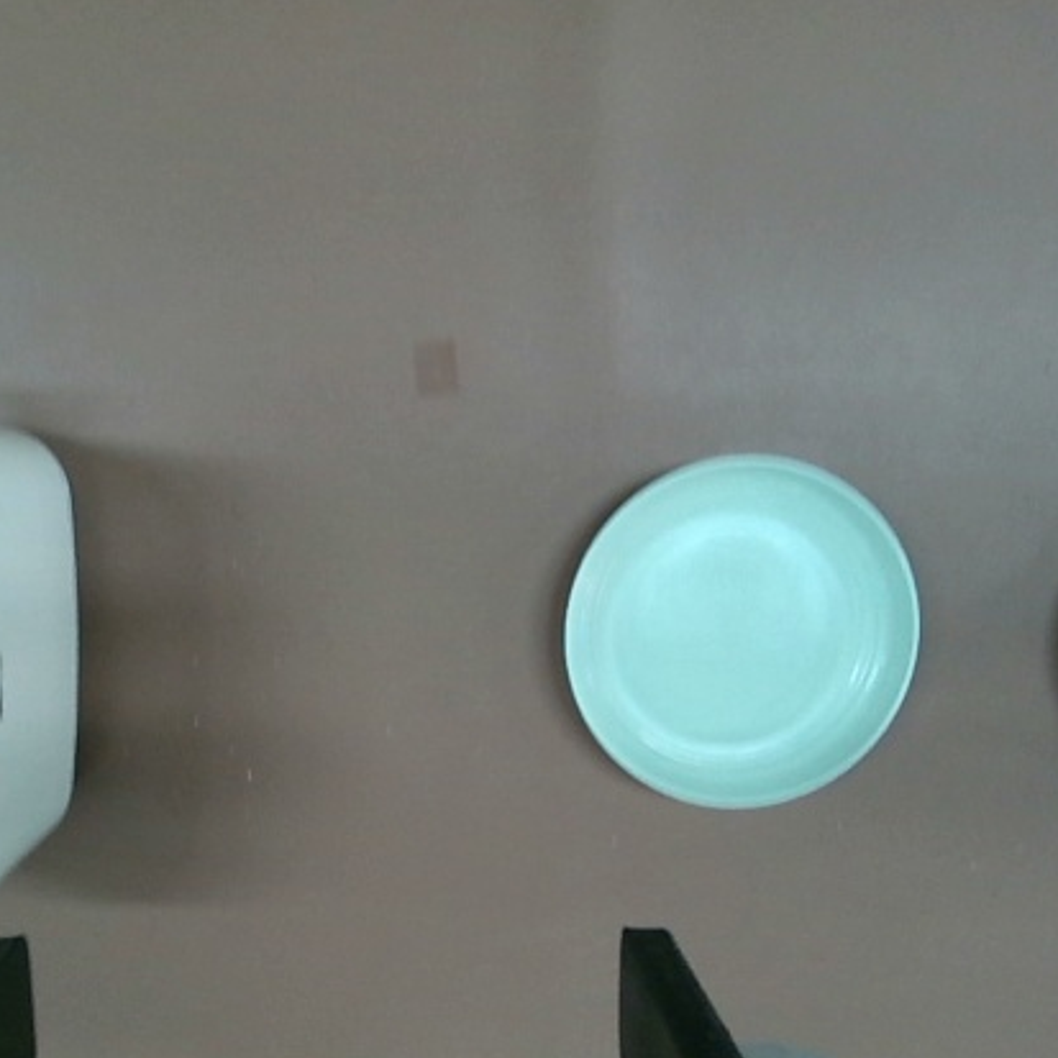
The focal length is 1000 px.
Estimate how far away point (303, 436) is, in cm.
57.5
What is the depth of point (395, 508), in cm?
57.8
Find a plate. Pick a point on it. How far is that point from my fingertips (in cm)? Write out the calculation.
Where the fingertips would meet: at (332, 955), depth ≈ 16.4 cm
Plate: at (741, 626), depth ≈ 57.2 cm
Ahead = object depth − fingertip depth = 57.2 − 16.4 = 40.8 cm
Right of the fingertips ≈ 21.0 cm
Down from the fingertips ≈ -3.5 cm
Total distance = √(ahead² + right² + down²) = √(40.8² + 21.0² + (-3.5)²) = 46.0 cm
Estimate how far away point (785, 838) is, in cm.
59.2
